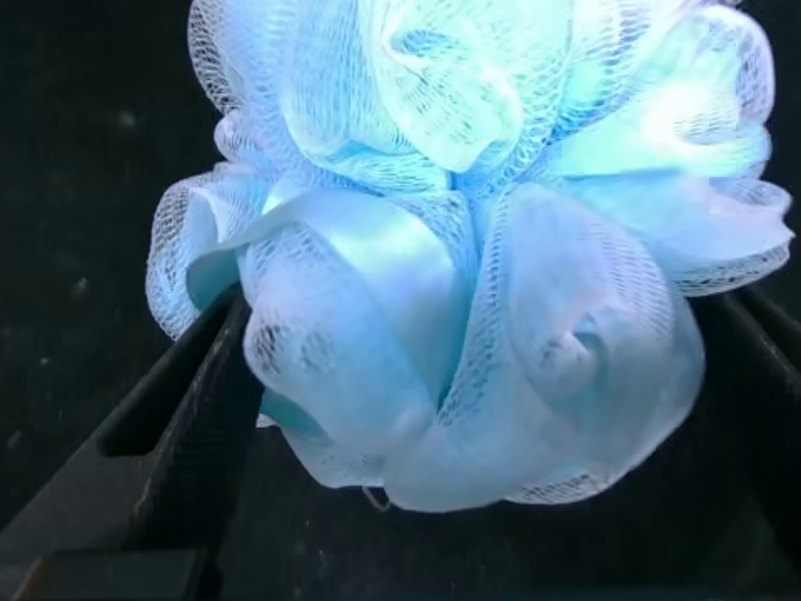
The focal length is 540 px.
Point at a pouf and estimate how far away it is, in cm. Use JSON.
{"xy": [461, 249], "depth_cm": 8.2}
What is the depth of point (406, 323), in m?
0.077
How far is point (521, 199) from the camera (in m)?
0.084
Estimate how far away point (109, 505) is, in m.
0.066
